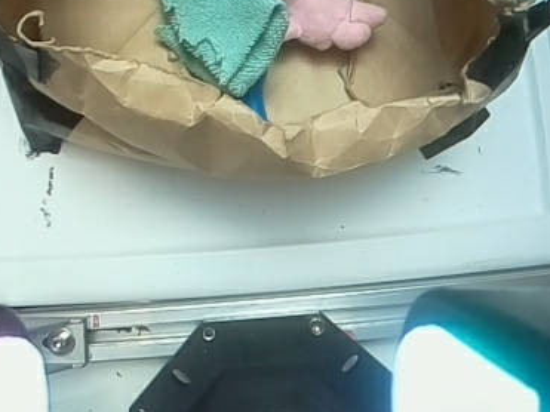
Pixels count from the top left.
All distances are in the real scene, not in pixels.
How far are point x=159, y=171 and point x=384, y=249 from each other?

Estimated: 14.0 cm.

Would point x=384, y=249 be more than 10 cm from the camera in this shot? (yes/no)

yes

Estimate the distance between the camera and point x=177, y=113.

That's 17.8 cm.

